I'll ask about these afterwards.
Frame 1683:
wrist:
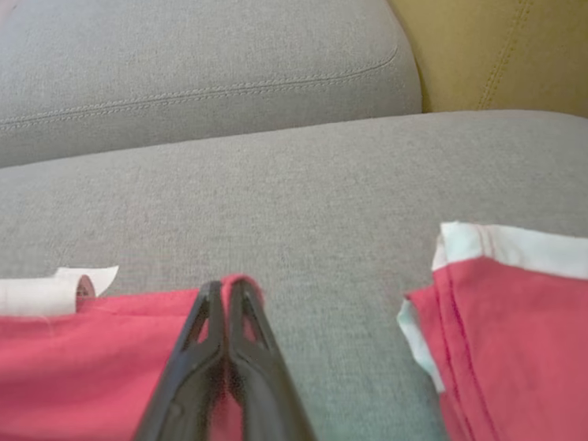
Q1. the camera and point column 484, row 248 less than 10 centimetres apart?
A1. Nope.

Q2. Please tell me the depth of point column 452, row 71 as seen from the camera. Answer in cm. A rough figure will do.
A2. Around 43 centimetres.

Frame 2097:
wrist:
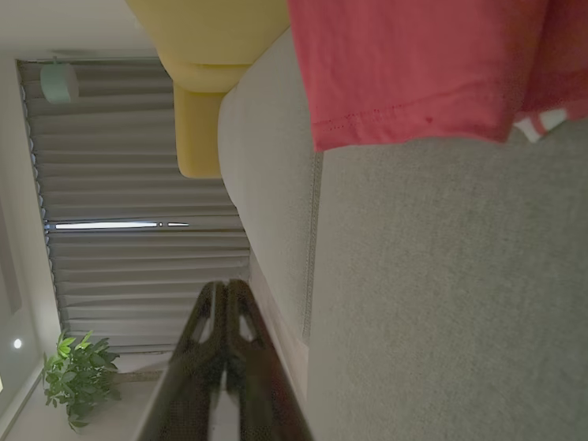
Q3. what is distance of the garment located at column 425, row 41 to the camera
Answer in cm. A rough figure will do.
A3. Around 16 centimetres.

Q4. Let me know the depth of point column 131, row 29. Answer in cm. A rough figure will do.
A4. Around 218 centimetres.

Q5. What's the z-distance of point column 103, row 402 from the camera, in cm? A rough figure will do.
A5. Around 313 centimetres.

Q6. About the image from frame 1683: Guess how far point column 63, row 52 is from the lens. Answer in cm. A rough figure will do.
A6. Around 41 centimetres.

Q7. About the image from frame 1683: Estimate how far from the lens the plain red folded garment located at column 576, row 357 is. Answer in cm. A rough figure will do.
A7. Around 13 centimetres.

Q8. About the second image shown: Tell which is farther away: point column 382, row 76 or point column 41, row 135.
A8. Point column 41, row 135.

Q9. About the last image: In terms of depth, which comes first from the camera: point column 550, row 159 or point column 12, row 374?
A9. Point column 550, row 159.

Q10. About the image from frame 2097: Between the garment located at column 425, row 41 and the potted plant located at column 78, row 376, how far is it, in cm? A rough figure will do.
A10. Around 354 centimetres.

